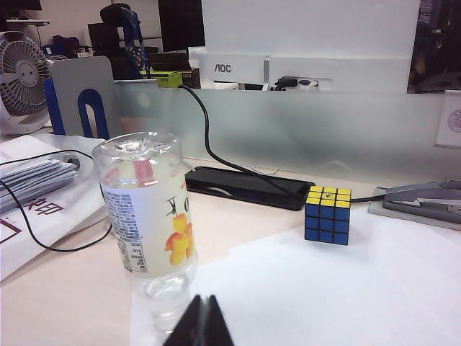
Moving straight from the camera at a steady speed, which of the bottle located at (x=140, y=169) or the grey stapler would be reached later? The grey stapler
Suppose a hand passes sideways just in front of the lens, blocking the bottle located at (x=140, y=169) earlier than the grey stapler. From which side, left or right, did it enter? Left
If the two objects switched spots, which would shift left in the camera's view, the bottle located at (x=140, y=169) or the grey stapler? The grey stapler
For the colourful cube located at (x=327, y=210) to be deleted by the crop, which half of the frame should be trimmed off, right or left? Right
